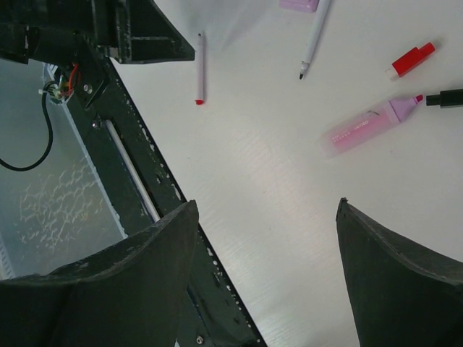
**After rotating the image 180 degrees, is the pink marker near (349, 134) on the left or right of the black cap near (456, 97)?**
right

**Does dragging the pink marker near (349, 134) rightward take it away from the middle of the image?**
yes

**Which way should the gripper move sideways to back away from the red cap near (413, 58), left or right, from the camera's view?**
left

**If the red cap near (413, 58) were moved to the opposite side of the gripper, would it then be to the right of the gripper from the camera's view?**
no

